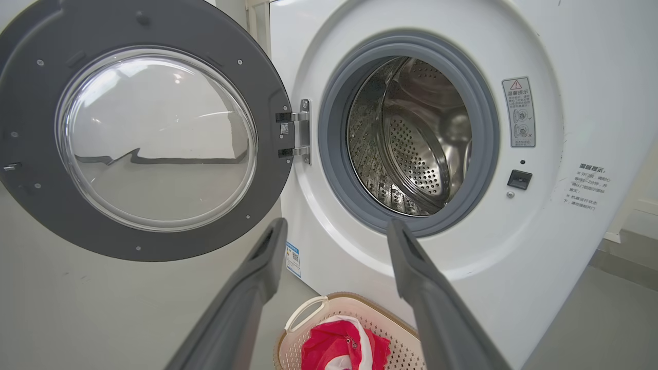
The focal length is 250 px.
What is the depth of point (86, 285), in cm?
79.6
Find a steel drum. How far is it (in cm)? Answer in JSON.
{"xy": [411, 139], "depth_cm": 80.3}
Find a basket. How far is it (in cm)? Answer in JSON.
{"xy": [318, 313], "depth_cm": 56.2}
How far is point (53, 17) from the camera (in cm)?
31.1
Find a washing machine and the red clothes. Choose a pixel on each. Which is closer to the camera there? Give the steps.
Washing machine: at (565, 128), depth ≈ 26.0 cm
Red clothes: at (342, 347), depth ≈ 50.9 cm
Compare the depths: 26.0 < 50.9
Closer: washing machine
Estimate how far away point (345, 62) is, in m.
0.449
